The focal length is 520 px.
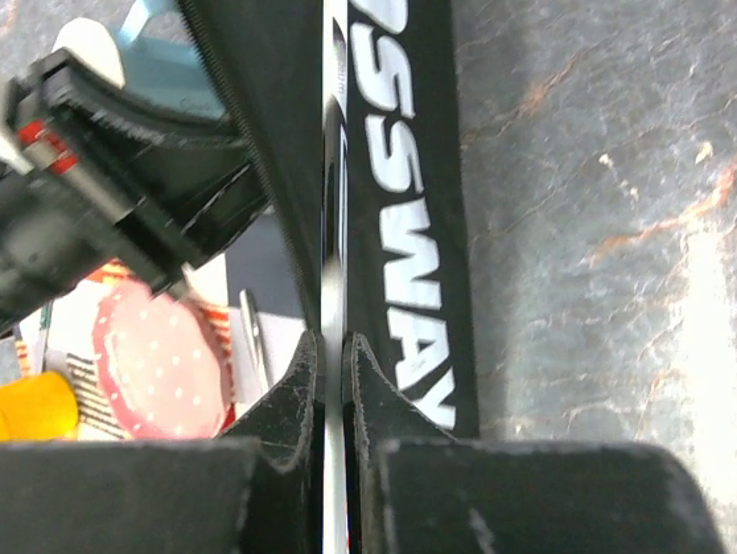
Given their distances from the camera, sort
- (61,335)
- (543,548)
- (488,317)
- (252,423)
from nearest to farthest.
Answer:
(543,548) < (252,423) < (488,317) < (61,335)

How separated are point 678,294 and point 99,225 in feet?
0.997

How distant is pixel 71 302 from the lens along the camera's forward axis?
0.598 meters

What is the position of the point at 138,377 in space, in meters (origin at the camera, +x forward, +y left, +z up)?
(0.549, 0.250, -0.109)

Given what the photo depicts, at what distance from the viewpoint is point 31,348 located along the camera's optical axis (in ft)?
2.165

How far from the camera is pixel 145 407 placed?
554mm

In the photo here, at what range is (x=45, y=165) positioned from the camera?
17.7cm

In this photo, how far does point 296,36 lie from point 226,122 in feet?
0.172

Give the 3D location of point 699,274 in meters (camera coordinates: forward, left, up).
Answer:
(0.296, -0.186, 0.002)

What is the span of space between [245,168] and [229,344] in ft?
0.914

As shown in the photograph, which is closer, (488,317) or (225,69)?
(225,69)

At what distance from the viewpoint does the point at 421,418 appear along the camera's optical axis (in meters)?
0.087

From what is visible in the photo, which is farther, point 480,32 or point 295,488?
point 480,32

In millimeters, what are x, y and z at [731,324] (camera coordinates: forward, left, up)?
(294, -201, -26)

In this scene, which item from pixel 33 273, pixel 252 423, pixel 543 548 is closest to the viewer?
pixel 543 548

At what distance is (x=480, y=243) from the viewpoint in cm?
35.2

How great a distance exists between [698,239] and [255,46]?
0.255 m

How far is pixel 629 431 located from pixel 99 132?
338 millimetres

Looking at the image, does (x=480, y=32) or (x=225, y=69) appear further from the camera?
(x=480, y=32)

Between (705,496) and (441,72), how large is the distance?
302mm

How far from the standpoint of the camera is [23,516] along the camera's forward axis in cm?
3.0

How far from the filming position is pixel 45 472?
0.105ft

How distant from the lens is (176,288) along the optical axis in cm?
22.6
